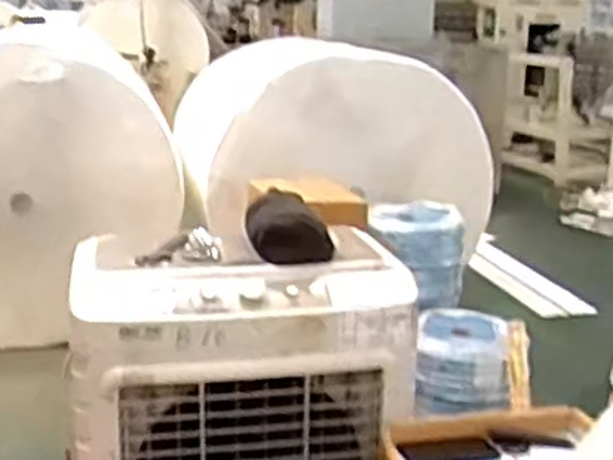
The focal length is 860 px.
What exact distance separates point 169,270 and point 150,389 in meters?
0.20

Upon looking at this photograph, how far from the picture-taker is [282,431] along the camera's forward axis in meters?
1.48

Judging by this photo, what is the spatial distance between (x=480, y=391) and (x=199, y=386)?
1560mm

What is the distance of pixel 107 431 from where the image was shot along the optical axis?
1415 mm

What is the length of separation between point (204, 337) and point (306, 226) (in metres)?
0.27

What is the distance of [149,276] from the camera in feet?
4.83

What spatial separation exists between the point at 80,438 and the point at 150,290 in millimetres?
273

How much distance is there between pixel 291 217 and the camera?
1.50m

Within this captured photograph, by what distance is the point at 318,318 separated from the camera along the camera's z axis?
4.677 ft

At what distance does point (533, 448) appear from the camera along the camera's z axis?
145.0cm

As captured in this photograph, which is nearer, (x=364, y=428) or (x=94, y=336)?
(x=94, y=336)

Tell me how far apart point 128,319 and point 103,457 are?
237mm

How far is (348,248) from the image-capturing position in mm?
1535

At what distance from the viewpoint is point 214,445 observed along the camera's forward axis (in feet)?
4.80

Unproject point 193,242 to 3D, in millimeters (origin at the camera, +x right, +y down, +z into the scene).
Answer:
(-212, 24, 1612)

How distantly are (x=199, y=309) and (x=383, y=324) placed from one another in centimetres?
31.0

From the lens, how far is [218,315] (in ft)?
4.62

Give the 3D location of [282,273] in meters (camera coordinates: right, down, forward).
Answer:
(-0.042, 0.076, 1.500)

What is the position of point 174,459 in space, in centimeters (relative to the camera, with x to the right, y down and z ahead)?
(-22.6, 39.2, 146.4)
